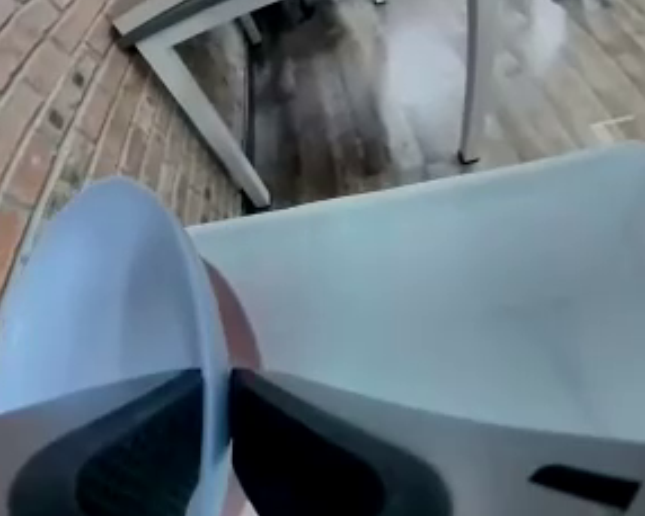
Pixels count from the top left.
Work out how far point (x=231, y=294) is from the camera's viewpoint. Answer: 0.214 meters
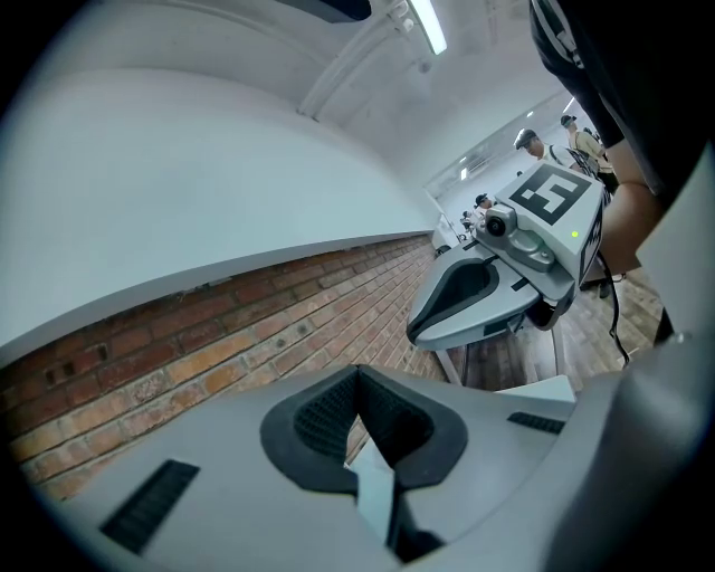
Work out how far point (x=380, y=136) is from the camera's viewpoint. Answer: 2.389 meters
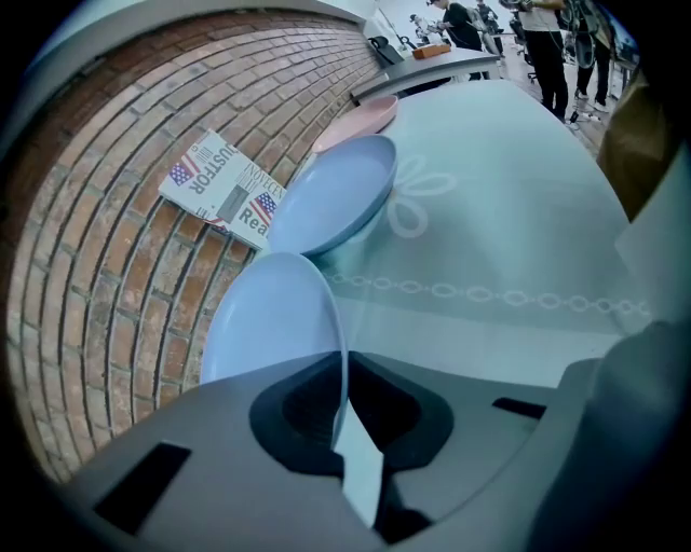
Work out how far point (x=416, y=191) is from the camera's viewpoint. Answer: 0.187 meters
